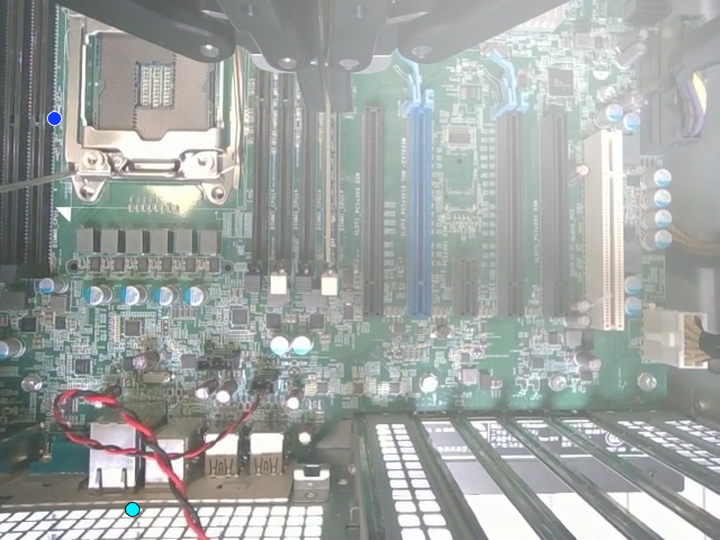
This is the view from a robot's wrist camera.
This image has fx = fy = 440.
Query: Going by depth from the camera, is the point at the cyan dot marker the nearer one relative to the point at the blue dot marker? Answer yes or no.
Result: yes
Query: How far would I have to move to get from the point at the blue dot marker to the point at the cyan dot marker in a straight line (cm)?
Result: I get 16.4 cm.
